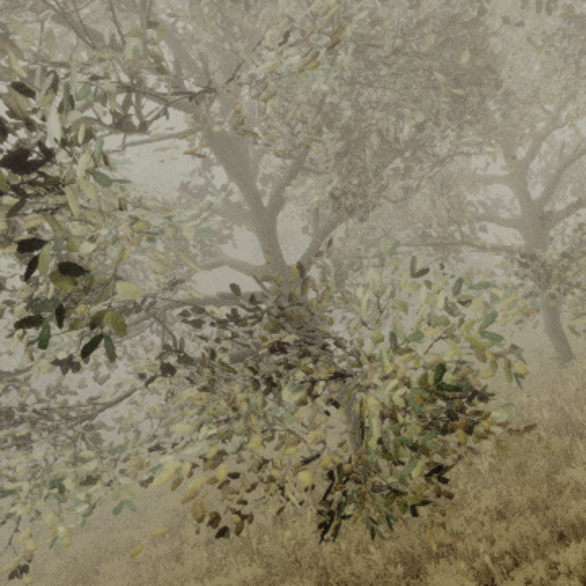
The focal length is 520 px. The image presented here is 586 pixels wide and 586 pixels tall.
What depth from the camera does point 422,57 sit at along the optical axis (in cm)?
701

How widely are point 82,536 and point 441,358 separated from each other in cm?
1200

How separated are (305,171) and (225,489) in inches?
234

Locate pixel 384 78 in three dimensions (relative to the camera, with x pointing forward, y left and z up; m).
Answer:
(7.62, -1.39, 3.09)

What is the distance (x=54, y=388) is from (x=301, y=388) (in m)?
5.22

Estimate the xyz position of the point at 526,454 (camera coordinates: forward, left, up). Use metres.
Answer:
(7.71, -3.73, -2.58)

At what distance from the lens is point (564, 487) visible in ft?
22.0

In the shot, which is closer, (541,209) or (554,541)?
(554,541)

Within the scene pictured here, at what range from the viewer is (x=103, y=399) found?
9.18m

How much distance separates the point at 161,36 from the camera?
4.34m

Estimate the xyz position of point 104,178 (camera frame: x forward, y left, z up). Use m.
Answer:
(2.81, 0.91, 0.57)

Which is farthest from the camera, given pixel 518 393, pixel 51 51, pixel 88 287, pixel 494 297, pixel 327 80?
pixel 518 393

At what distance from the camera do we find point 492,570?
587 centimetres

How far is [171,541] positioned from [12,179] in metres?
8.15

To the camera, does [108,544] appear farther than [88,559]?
Yes

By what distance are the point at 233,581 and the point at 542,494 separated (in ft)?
14.5

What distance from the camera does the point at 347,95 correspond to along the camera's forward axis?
314 inches

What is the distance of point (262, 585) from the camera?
7320 mm

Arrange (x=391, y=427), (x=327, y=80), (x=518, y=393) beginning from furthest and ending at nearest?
1. (x=518, y=393)
2. (x=327, y=80)
3. (x=391, y=427)

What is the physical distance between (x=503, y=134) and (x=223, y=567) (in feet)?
27.8

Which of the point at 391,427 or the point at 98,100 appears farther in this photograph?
the point at 98,100

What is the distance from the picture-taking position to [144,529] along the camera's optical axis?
1142 cm

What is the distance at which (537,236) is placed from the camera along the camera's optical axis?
37.1 ft
